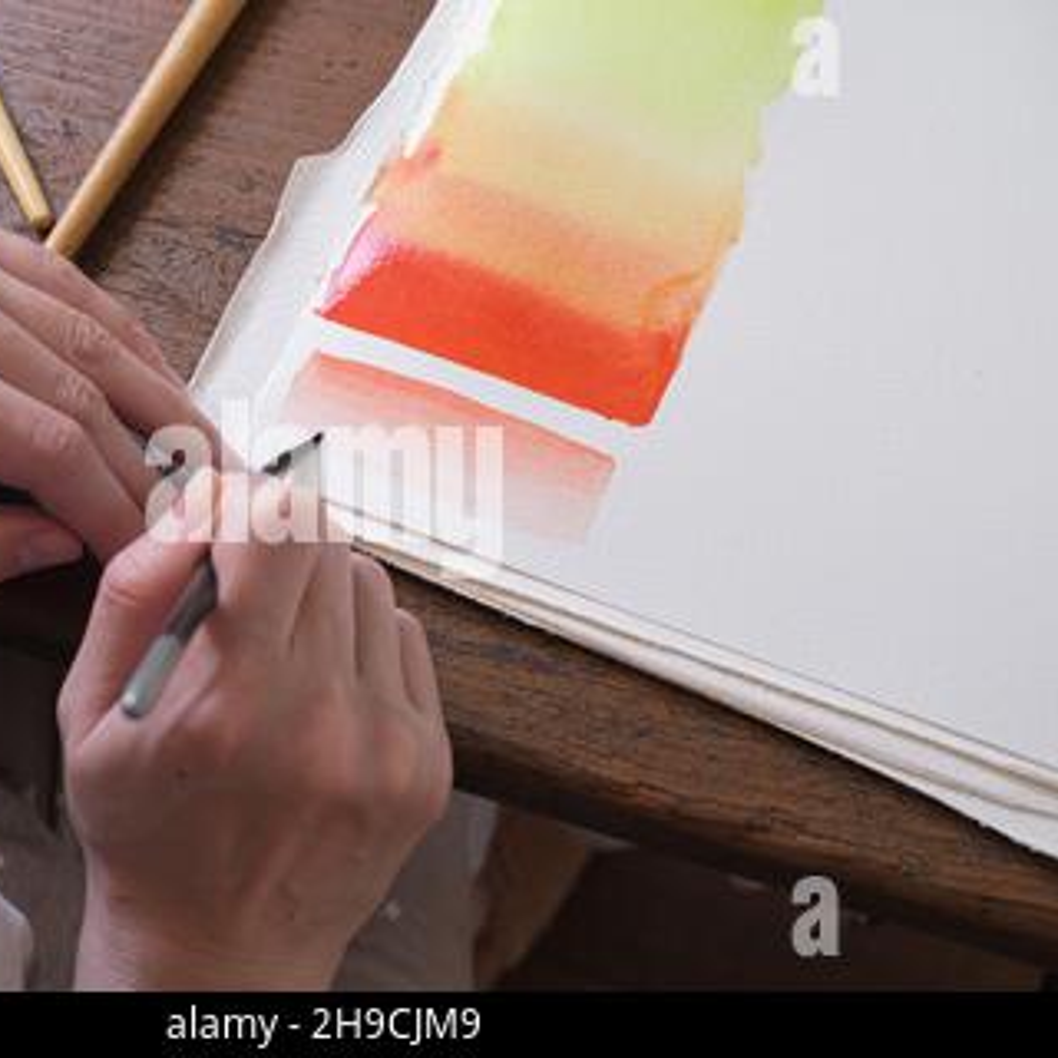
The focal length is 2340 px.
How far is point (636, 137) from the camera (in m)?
0.761
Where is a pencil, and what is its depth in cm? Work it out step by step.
Pixel: (190, 616)
Edges: (127, 715), (315, 434)
Apparent size = √((315 − 127)² + (715 − 434)²) = 338 px
Physical size ≈ 8.5 cm
Distance from the camera = focal length × physical size ÷ apparent size = 2340 × 8.5 ÷ 338 = 58.8 cm
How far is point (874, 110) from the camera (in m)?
0.773
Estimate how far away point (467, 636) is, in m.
0.685
